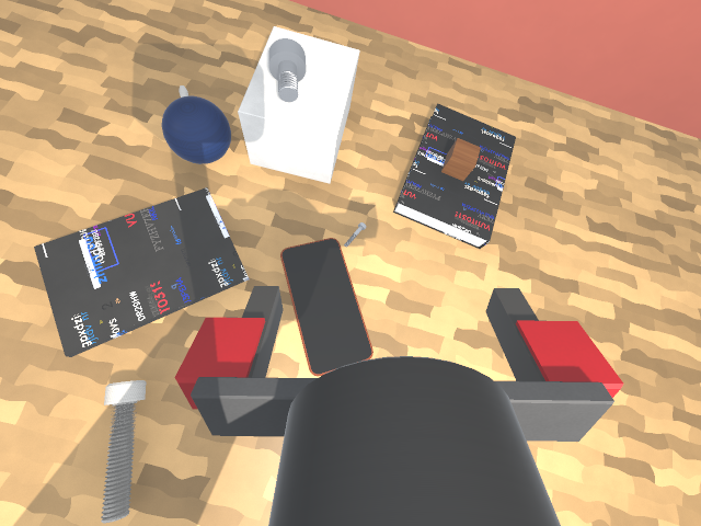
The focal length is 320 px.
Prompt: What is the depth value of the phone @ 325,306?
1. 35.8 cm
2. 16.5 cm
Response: 1

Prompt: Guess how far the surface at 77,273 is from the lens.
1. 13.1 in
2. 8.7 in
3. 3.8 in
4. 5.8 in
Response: 1

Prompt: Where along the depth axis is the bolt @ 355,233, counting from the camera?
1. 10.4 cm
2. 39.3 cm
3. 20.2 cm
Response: 2

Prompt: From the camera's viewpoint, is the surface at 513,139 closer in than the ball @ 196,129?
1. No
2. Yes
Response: 1

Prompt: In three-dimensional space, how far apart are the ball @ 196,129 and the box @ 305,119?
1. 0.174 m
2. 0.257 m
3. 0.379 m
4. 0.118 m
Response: 4

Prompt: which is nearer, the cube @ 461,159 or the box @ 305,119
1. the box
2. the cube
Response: 1

